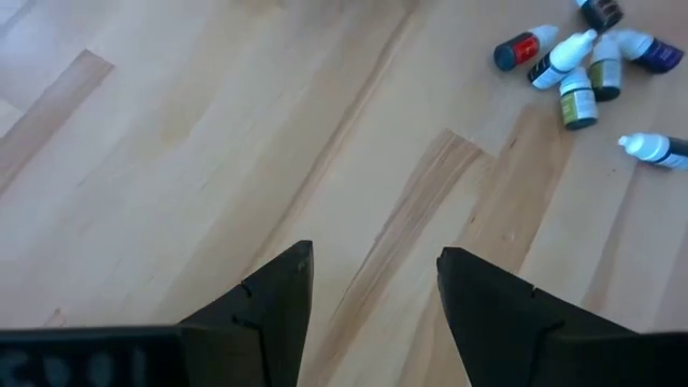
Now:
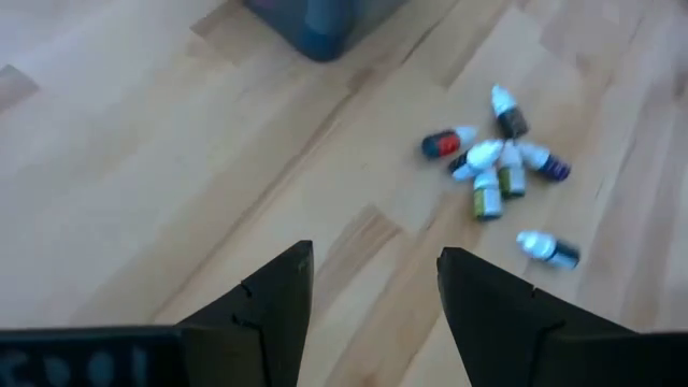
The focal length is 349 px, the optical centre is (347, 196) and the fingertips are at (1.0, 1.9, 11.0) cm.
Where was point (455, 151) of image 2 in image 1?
[534, 55]
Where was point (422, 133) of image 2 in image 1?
[493, 43]
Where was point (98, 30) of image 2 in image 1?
out of view
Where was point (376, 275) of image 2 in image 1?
[460, 205]
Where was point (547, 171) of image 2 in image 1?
[651, 58]
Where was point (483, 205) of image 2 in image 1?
[574, 111]
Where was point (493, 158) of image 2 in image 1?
[583, 55]
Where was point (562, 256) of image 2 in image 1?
[679, 156]
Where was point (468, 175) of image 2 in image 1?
[552, 81]
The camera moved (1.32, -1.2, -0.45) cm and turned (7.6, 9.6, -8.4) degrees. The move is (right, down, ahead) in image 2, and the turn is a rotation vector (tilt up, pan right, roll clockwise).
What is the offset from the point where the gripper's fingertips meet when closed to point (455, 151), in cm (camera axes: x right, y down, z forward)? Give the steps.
Same point in image 1: (534, 55)
Lens distortion: small, but the parallax is too slight for a reliable depth
Estimated depth ≈ 27.5 cm
Right of the camera = (x − centre x) × depth ÷ focal length = (455 − 347) × 27.5 ÷ 349 = 8.5 cm
Down from the camera = (y − centre y) × depth ÷ focal length = (151 − 196) × 27.5 ÷ 349 = -3.5 cm
Offset = (right, down, depth) − fingertips = (8.5, -3.5, 27.5) − (1.0, 1.9, 11.0) = (7.5, -5.4, 16.5) cm
Between the fingers? no
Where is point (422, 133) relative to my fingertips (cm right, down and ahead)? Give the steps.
Same point in image 1: (493, 43)
Lens distortion: small, but the parallax is too slight for a reliable depth
Estimated depth ≈ 29.5 cm
Right of the camera = (x − centre x) × depth ÷ focal length = (422 − 347) × 29.5 ÷ 349 = 6.3 cm
Down from the camera = (y − centre y) × depth ÷ focal length = (133 − 196) × 29.5 ÷ 349 = -5.3 cm
Offset = (right, down, depth) − fingertips = (6.3, -5.3, 29.5) − (1.0, 1.9, 11.0) = (5.3, -7.2, 18.5) cm
Between the fingers? no
